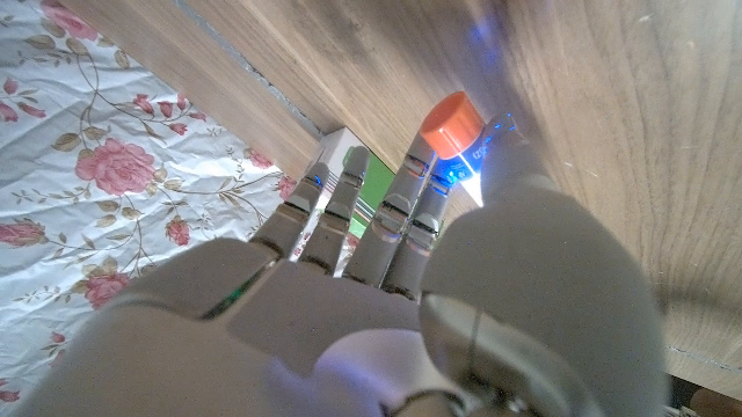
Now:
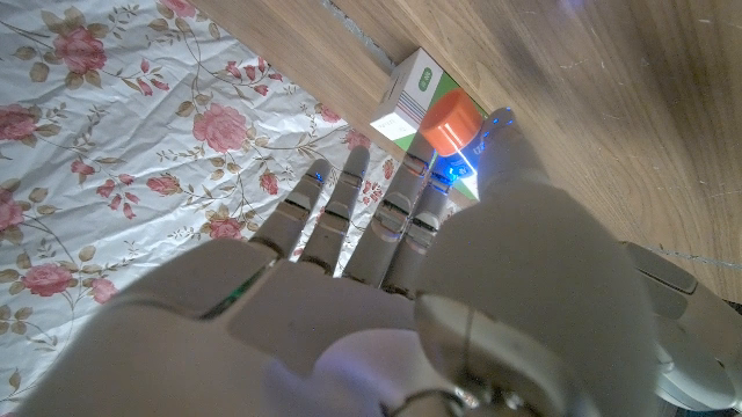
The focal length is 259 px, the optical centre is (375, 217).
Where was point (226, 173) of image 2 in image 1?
[120, 219]
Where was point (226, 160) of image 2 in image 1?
[121, 204]
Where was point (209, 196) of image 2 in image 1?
[90, 247]
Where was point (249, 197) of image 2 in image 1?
[149, 248]
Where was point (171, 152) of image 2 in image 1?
[36, 192]
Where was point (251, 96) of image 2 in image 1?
[163, 134]
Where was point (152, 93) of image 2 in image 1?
[17, 119]
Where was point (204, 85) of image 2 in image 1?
[100, 116]
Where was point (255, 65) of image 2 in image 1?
[173, 101]
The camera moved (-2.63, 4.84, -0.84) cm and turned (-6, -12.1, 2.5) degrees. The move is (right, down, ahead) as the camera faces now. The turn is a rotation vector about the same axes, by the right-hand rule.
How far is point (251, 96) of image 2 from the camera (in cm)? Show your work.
In image 1: (163, 134)
Lens distortion: small, but non-square pixels can throw off triangulation
Estimated depth ≈ 48.1 cm
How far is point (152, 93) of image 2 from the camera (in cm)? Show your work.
In image 1: (17, 119)
Lens distortion: small, but non-square pixels can throw off triangulation
Estimated depth ≈ 41.8 cm
